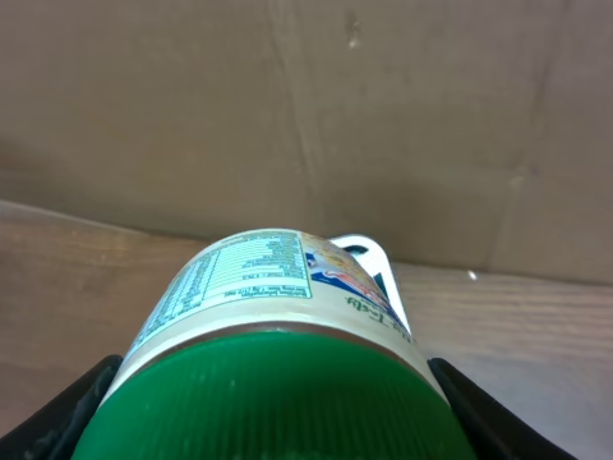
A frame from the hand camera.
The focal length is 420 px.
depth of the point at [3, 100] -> ~39.0 cm
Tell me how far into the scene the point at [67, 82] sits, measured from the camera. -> ~33.4 cm
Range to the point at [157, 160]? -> ~38.7 cm
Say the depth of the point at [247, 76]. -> ~27.3 cm
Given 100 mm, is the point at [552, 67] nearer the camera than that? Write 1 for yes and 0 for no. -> 0
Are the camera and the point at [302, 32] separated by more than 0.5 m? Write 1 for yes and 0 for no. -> 0
